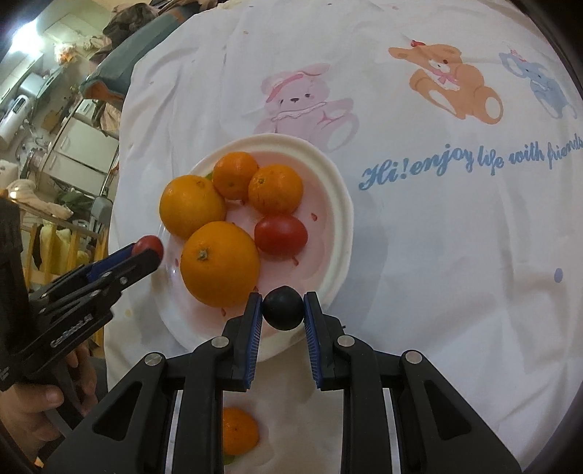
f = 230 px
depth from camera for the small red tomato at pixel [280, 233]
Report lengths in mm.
155 mm
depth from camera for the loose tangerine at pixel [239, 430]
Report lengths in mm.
125 mm
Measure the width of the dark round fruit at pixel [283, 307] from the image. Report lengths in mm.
22 mm
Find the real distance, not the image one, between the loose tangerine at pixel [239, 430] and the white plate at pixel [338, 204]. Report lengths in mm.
184 mm
